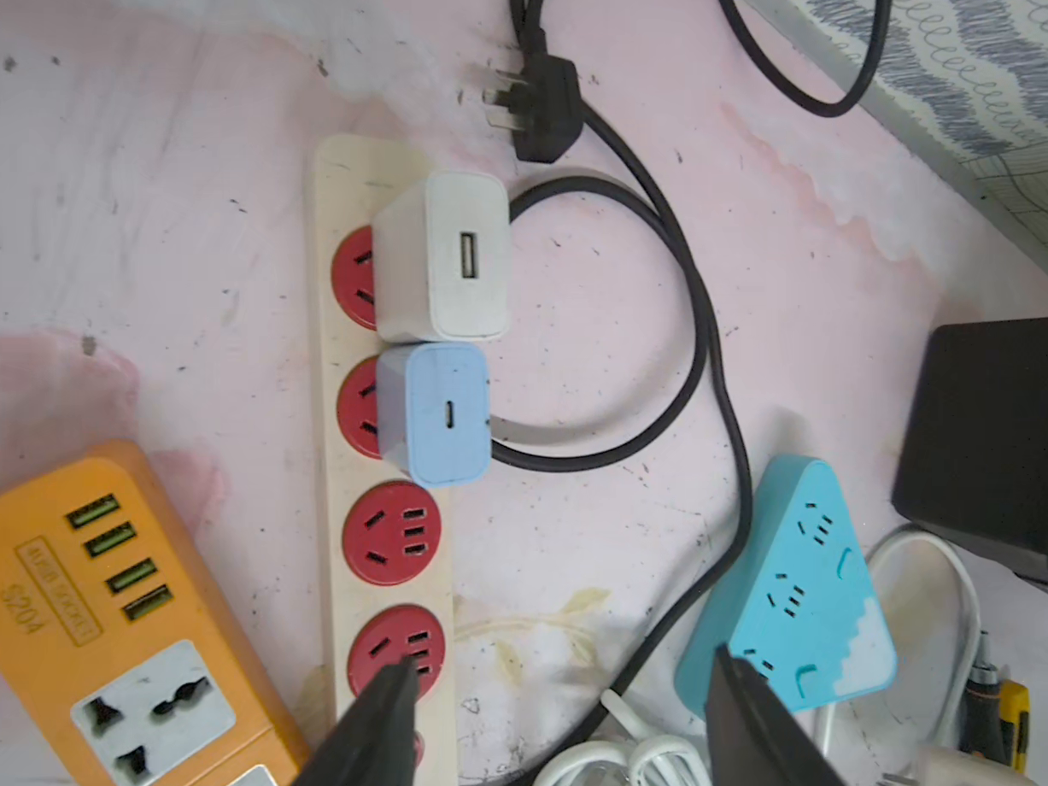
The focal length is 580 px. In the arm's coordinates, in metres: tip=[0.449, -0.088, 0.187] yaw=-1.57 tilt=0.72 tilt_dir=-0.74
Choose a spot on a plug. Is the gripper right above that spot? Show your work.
Plug: pixel (538, 100)
Spot straight below the gripper: (384, 534)
Offset right in the picture: about 0.060 m
Offset up in the picture: about 0.161 m
Picture right, in the arm's axes = (cos(yaw), sin(yaw)) = (cos(-1.57), sin(-1.57)) = (0.001, -1.000)
Picture up, in the arm's axes = (-sin(yaw), cos(yaw)) = (1.000, 0.001)
Move = offset right * picture right + offset up * picture up = 0.060 * (0.001, -1.000) + 0.161 * (1.000, 0.001) = (0.161, -0.060) m
Target = tip + move = (0.449, -0.088) + (0.161, -0.060) = (0.610, -0.148) m
Distance to move = sqrt(0.161^2 + (-0.060)^2) = 0.172 m
Lined up (within 0.02 m)? 0.172 >= 0.02, so no
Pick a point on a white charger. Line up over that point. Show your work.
White charger: pixel (442, 246)
Spot straight below the gripper: (384, 534)
Offset right in the picture: about 0.002 m
Offset up in the picture: about 0.086 m
Picture right, in the arm's axes = (cos(yaw), sin(yaw)) = (cos(-1.57), sin(-1.57)) = (0.001, -1.000)
Picture up, in the arm's axes = (-sin(yaw), cos(yaw)) = (1.000, 0.001)
Move = offset right * picture right + offset up * picture up = 0.002 * (0.001, -1.000) + 0.086 * (1.000, 0.001) = (0.086, -0.002) m
Target = tip + move = (0.449, -0.088) + (0.086, -0.002) = (0.535, -0.090) m
Distance to move = sqrt(0.086^2 + (-0.002)^2) = 0.086 m
Already lined up (within 0.02 m)? 0.086 >= 0.02, so no
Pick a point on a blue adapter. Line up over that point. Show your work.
Blue adapter: pixel (794, 612)
Spot straight below the gripper: (384, 534)
Offset right in the picture: about 0.220 m
Offset up in the picture: about -0.065 m
Picture right, in the arm's axes = (cos(yaw), sin(yaw)) = (cos(-1.57), sin(-1.57)) = (0.001, -1.000)
Picture up, in the arm's axes = (-sin(yaw), cos(yaw)) = (1.000, 0.001)
Move = offset right * picture right + offset up * picture up = 0.220 * (0.001, -1.000) + (-0.065) * (1.000, 0.001) = (-0.065, -0.220) m
Target = tip + move = (0.449, -0.088) + (-0.065, -0.220) = (0.384, -0.308) m
Distance to move = sqrt((-0.065)^2 + (-0.220)^2) = 0.229 m
Already lined up (within 0.02 m)? 0.229 >= 0.02, so no
